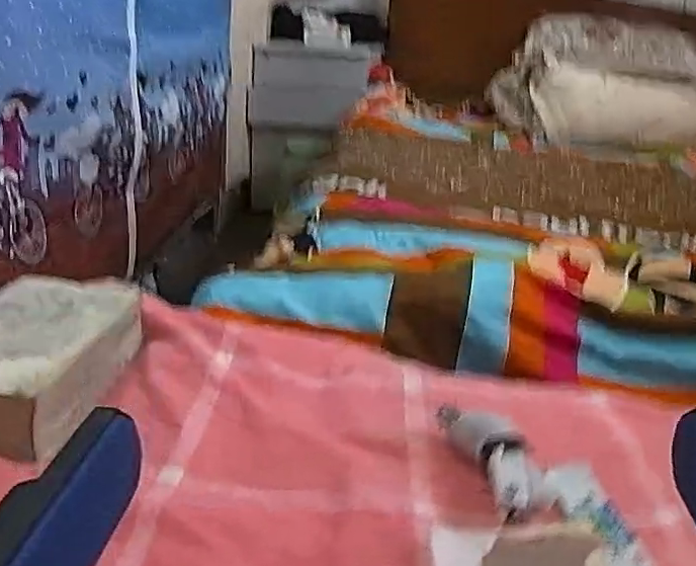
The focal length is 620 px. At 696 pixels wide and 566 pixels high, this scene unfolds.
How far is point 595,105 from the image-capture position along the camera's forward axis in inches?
69.52

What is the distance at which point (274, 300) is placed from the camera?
1.924 feet

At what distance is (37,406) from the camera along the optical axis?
0.237 metres

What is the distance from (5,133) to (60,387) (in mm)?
683

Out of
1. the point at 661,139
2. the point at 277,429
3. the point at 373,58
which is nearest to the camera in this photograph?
the point at 277,429

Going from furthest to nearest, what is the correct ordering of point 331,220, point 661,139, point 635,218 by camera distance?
point 661,139 → point 635,218 → point 331,220

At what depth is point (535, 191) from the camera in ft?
4.054

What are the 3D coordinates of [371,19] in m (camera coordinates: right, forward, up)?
(0.081, 2.254, 1.012)

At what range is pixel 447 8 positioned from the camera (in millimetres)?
2222

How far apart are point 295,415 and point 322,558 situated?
9.2 centimetres

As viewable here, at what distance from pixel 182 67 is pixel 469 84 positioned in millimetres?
1284

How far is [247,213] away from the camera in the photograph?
215.0 centimetres

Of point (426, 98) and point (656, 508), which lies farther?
point (426, 98)

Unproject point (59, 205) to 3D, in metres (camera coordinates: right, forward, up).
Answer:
(-0.476, 0.940, 0.120)

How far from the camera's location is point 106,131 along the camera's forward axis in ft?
3.407

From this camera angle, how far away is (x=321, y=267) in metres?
0.630

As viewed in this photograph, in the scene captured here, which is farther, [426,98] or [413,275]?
[426,98]

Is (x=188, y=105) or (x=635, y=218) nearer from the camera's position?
(x=635, y=218)

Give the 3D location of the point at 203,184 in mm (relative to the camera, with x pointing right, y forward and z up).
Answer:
(-394, 1650, 262)

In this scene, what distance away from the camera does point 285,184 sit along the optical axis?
211.0 cm

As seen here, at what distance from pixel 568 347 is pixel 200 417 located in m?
0.403

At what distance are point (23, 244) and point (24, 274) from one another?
1.82 inches

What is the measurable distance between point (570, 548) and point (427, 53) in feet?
7.583
